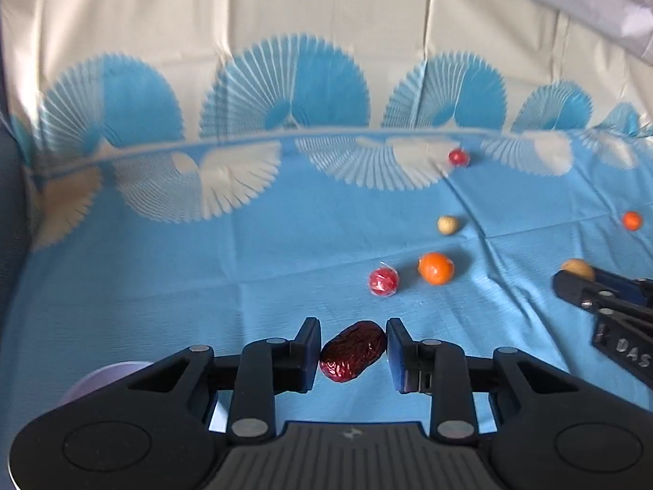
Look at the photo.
### With the wrist camera held in place, toward which side should the small orange fruit at (436, 269) be moved to centre it horizontally in the image?
Left

### Is the width of the small orange fruit at (436, 269) under 3 inches?
Yes

### quick depth q: does the red fruit at (358, 346) need to go farther from the cam or closer to the cam to get to the small orange fruit at (436, 269)?
Farther

